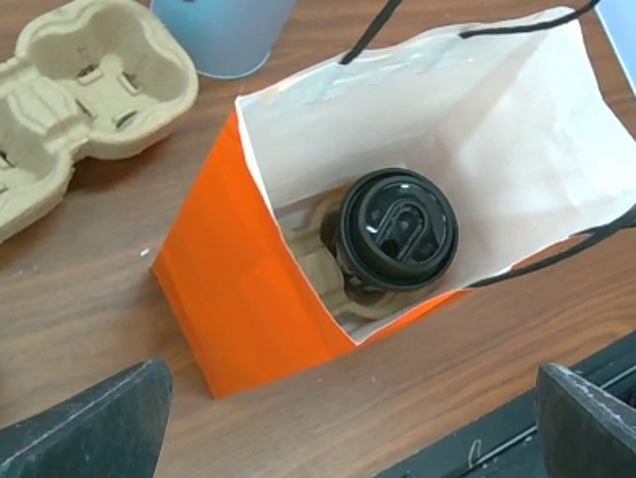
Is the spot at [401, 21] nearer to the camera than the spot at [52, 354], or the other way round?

The spot at [52, 354]

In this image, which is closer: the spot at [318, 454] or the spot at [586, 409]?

The spot at [586, 409]

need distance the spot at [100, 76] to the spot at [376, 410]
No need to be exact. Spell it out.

Thirty-four centimetres

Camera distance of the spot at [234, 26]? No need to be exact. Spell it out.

Fifty centimetres

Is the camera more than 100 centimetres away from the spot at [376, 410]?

No

